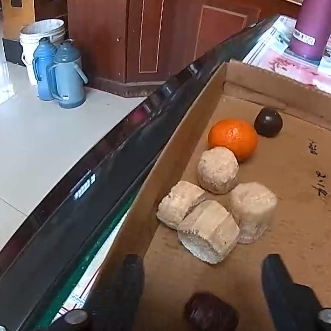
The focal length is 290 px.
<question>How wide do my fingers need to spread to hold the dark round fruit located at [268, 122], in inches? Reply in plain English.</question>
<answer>For the dark round fruit located at [268, 122], the width is 1.0 inches.</answer>
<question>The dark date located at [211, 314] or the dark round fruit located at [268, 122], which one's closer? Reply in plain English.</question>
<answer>The nearer to the camera, of the dark round fruit located at [268, 122] and the dark date located at [211, 314], is the dark date.</answer>
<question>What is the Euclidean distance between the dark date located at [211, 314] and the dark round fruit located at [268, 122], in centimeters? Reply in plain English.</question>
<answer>A string stretched from the dark date located at [211, 314] to the dark round fruit located at [268, 122] would measure 16.5 centimeters.</answer>
